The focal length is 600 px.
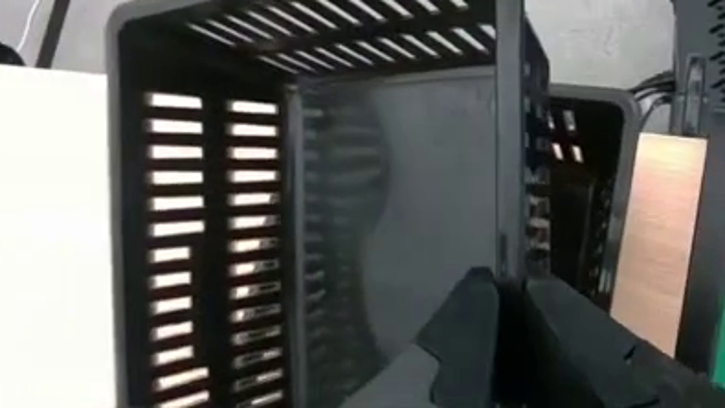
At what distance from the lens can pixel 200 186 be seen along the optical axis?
17.5cm

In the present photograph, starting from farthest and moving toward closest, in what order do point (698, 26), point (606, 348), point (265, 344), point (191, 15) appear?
point (698, 26) → point (265, 344) → point (191, 15) → point (606, 348)

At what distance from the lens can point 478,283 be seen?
9.4 cm

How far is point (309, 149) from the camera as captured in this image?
188mm

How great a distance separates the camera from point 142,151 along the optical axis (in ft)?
0.534

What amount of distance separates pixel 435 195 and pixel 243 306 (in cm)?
6.7

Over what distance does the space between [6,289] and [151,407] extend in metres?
0.220

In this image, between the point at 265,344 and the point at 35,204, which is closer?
the point at 265,344

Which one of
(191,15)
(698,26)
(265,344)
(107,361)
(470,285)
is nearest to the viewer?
(470,285)

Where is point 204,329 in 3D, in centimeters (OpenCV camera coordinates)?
(-4.3, 3.5, 17.5)

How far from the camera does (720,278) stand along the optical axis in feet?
0.506

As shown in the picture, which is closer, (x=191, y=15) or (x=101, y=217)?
(x=191, y=15)

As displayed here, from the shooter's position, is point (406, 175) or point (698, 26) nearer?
point (406, 175)

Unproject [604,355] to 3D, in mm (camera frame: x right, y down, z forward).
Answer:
(29, 18, 67)

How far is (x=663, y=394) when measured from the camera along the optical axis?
58 millimetres

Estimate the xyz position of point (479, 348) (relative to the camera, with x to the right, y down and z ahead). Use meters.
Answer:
(0.014, 0.017, 0.071)

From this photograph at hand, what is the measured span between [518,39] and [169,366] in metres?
0.126

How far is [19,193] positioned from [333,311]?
0.245 metres

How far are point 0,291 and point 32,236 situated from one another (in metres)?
0.033

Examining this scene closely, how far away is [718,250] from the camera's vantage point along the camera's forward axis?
156 millimetres

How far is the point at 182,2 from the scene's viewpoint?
14.6 cm

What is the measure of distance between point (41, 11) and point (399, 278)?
2.086 meters

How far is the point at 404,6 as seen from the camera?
0.131 m
